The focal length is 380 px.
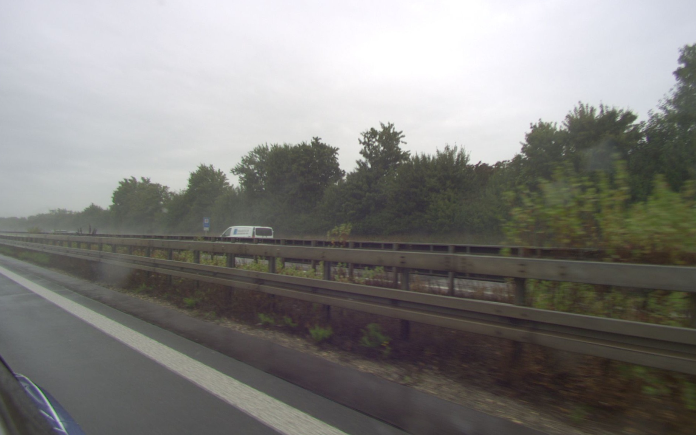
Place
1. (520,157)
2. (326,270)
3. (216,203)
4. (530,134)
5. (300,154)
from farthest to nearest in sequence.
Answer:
1. (216,203)
2. (300,154)
3. (520,157)
4. (530,134)
5. (326,270)

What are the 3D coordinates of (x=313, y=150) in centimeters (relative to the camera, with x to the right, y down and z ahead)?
(-396, -759, 4397)

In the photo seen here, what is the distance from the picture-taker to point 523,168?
29693mm

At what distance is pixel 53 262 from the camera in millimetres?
14777

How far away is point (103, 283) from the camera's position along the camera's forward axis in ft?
34.4

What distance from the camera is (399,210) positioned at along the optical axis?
33.7 metres

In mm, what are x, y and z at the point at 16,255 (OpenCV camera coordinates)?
(-18312, 2058, 20797)

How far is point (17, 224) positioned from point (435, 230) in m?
29.6

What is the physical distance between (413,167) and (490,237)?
9250mm

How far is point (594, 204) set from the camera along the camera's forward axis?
23.9 metres

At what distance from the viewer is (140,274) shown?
9.42 metres

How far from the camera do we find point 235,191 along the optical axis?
181ft

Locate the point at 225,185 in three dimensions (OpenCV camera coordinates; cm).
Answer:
(-1988, -497, 6097)

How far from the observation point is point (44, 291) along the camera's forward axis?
889 cm

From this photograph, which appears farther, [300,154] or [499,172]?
[300,154]

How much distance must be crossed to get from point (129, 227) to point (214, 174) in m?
29.5

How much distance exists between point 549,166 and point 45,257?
96.4 ft

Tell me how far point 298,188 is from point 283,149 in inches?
443

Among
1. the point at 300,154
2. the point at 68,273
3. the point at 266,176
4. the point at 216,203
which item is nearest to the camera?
the point at 68,273

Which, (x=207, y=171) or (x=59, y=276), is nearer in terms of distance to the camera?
(x=59, y=276)

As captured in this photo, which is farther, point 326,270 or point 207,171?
point 207,171

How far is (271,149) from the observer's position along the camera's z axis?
51143 millimetres

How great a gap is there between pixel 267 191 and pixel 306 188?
5.56 metres
